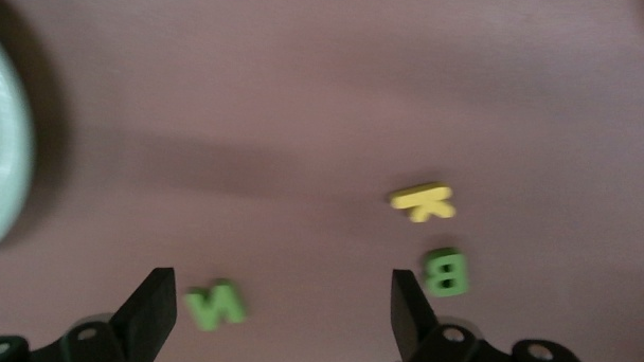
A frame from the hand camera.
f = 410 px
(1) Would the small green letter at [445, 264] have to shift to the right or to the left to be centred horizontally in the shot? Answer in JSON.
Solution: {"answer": "left"}
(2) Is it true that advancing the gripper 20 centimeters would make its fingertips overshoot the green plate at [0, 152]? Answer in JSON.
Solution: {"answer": true}
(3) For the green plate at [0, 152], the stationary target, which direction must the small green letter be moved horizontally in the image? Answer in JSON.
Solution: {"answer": "left"}
